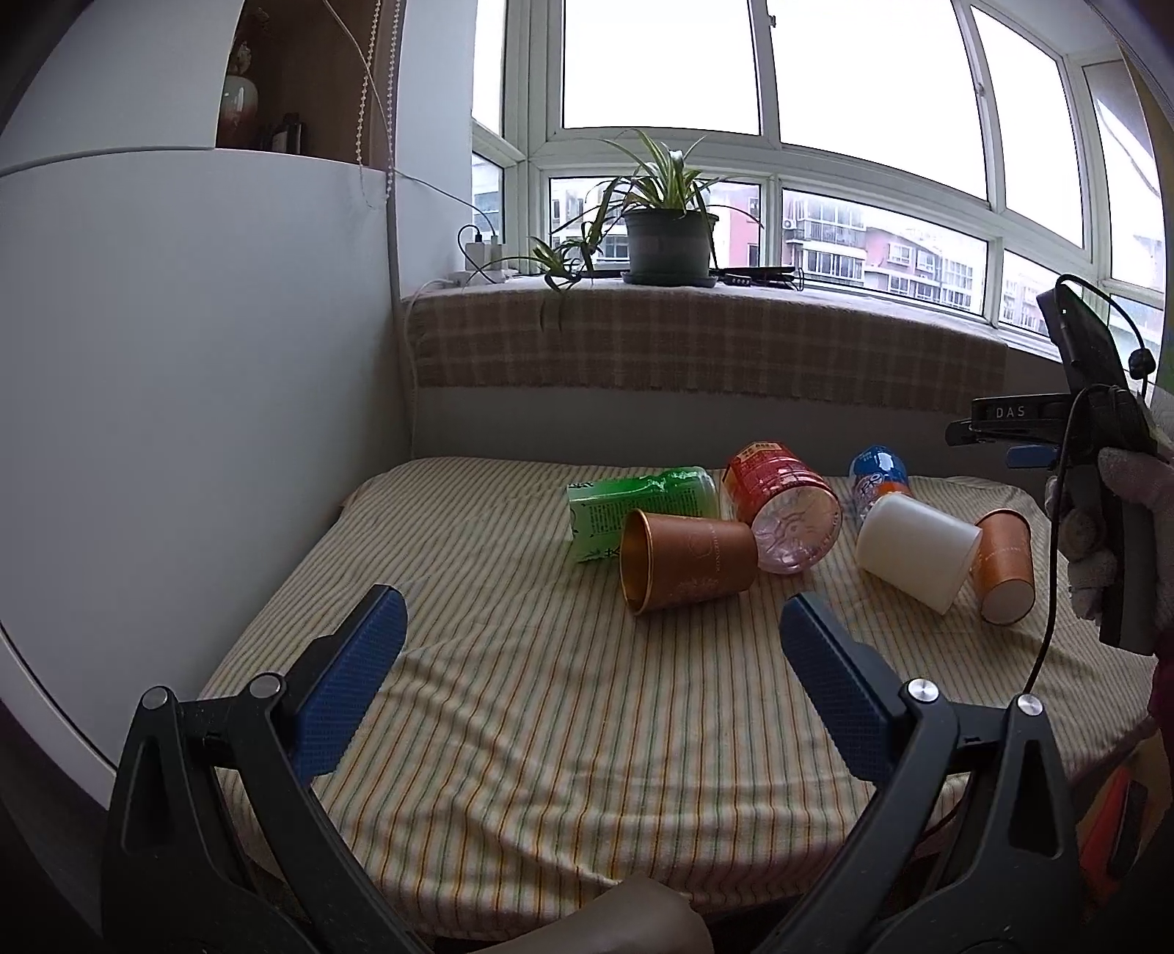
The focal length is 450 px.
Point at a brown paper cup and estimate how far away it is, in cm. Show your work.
Location: (674, 561)
Endpoints: (688, 517), (688, 603)
Apparent span = 603 − 517 = 86 px
Real span ≈ 5.6 cm
Depth = focal length × real span / apparent span = 450 × 5.6 / 86 = 29.3 cm
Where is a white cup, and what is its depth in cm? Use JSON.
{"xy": [910, 544], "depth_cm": 26.9}
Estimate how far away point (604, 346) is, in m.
0.560
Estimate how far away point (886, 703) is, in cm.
5.9
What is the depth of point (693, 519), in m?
0.297
